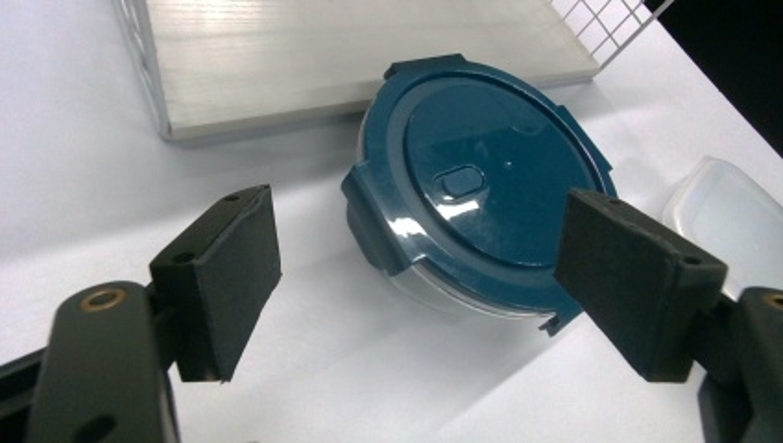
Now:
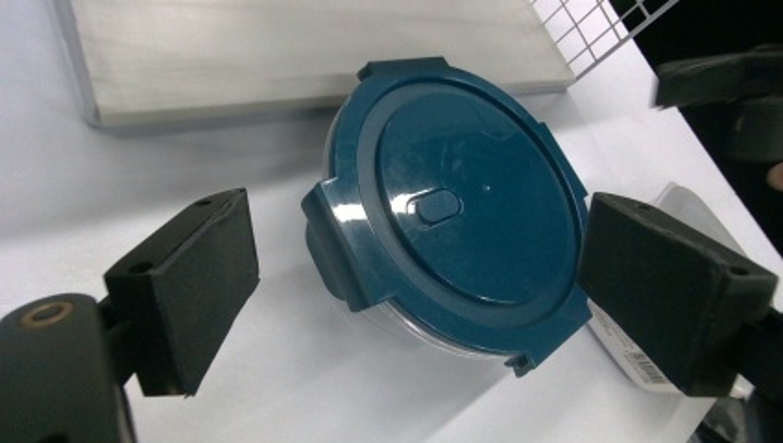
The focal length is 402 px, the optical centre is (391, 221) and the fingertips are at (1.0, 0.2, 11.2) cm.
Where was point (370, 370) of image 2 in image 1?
[412, 342]
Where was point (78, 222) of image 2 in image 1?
[156, 220]
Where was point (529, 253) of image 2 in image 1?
[553, 221]
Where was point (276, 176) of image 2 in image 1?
[319, 173]
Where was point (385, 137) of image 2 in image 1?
[410, 125]
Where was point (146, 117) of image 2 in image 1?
[208, 129]
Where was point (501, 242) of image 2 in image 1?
[525, 212]
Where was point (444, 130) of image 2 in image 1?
[465, 116]
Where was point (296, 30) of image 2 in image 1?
[329, 47]
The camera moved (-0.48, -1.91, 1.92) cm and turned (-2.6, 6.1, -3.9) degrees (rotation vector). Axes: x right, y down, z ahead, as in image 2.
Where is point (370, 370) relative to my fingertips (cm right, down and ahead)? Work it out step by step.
Same point in image 1: (412, 342)
Lens distortion: small
Without the rotation = (412, 342) rotated by (2.6, -6.1, 3.9) degrees = (362, 322)
Disparity in y = 322 - 370 = -48 px
Pixels from centre = 322 - 221 = 101 px
Depth = (focal length * move down - pixels from centre * move ahead) / disparity = (402 * (-1.91) - 101 * 1.92) / (-48) = (-767.82 - 193.92) / (-48) = -961.74 / (-48) = 20.0 cm
Right of the camera = (x - centre x) * depth / focal length = (370 - 391) * 20.0 / 402 = -1.0 cm
Down from the camera = (y - centre y) * depth / focal length = (370 - 221) * 20.0 / 402 = 7.4 cm
Offset = (right, down, depth) - fingertips = (-1.0, 7.4, 20.0) - (1.0, 0.2, 11.2) = (-2.0, 7.2, 8.8) cm
Between the fingers? no
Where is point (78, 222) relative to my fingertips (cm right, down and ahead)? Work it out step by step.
Same point in image 1: (156, 220)
Lens distortion: small
Without the rotation = (156, 220) rotated by (2.6, -6.1, 3.9) degrees = (95, 182)
Disparity in y = 182 - 222 = -40 px
Pixels from centre = 182 - 221 = -39 px
Depth = (focal length * move down - pixels from centre * move ahead) / disparity = (402 * (-1.91) - (-39) * 1.92) / (-40) = (-767.82 - (-74.88)) / (-40) = -692.94 / (-40) = 17.3 cm
Right of the camera = (x - centre x) * depth / focal length = (78 - 391) * 17.3 / 402 = -13.5 cm
Down from the camera = (y - centre y) * depth / focal length = (222 - 221) * 17.3 / 402 = 0.0 cm
Offset = (right, down, depth) - fingertips = (-13.5, 0.0, 17.3) - (1.0, 0.2, 11.2) = (-14.5, -0.2, 6.1) cm
Between the fingers? no
